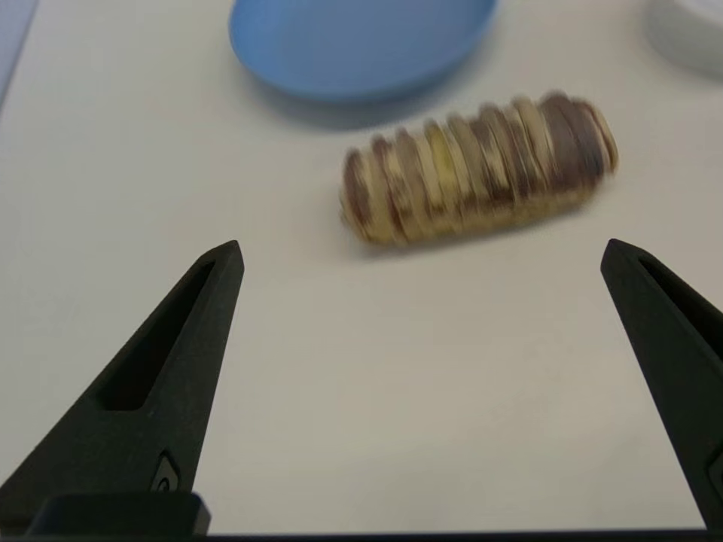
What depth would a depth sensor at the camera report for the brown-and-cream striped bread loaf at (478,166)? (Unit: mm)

247 millimetres.

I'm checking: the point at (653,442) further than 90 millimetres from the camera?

Yep.

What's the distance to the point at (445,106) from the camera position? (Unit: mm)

323 millimetres.

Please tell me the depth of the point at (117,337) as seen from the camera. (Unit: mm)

287 millimetres.

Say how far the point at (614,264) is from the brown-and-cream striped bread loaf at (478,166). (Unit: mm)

146 millimetres.

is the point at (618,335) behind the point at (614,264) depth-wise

Yep.

